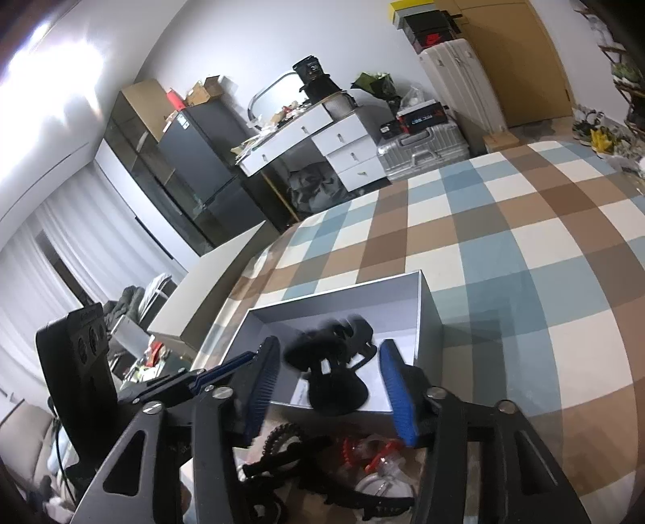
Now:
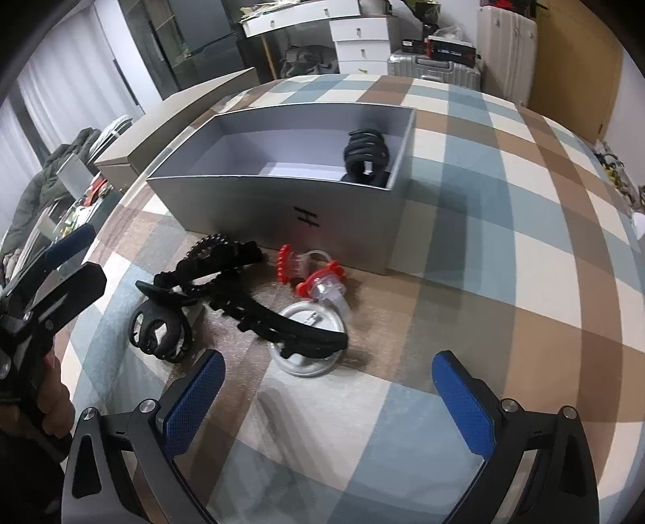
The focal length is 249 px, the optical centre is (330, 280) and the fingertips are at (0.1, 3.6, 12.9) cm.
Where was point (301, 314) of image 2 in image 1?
[374, 484]
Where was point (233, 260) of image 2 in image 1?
[308, 451]
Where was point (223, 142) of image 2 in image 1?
[267, 330]
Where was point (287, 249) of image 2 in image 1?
[349, 441]
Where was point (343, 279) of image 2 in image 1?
[402, 452]
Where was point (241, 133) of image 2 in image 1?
[279, 321]
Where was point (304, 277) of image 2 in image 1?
[368, 459]
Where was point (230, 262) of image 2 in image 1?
[306, 452]
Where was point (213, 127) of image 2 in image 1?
[252, 319]
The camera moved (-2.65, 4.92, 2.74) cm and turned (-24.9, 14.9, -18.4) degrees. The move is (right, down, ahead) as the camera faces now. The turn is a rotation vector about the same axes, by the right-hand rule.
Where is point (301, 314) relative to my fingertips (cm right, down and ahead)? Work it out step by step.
In image 1: (374, 484)
Lens distortion: too large to triangulate
Estimated depth ≈ 13.9 cm
Right of the camera = (x − centre x) × depth ÷ focal length = (301 − 330) × 13.9 ÷ 249 = -1.6 cm
Down from the camera = (y − centre y) × depth ÷ focal length = (314 − 280) × 13.9 ÷ 249 = 1.9 cm
From the fingertips = (right, down, depth) − fingertips = (-1.6, 1.9, 13.9) − (0.1, 3.6, 12.9) = (-1.7, -1.7, 1.0) cm
Is that point where the fingertips would close? maybe
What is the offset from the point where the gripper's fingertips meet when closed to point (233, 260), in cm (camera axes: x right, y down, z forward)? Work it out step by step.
In image 1: (308, 451)
Lens distortion: too large to triangulate
Estimated depth ≈ 14.7 cm
Right of the camera ≈ -6.1 cm
Down from the camera ≈ -1.2 cm
From the fingertips = (right, down, depth) − fingertips = (-6.1, -1.2, 14.7) − (0.1, 3.6, 12.9) = (-6.2, -4.8, 1.8) cm
Is that point where the fingertips would close? no
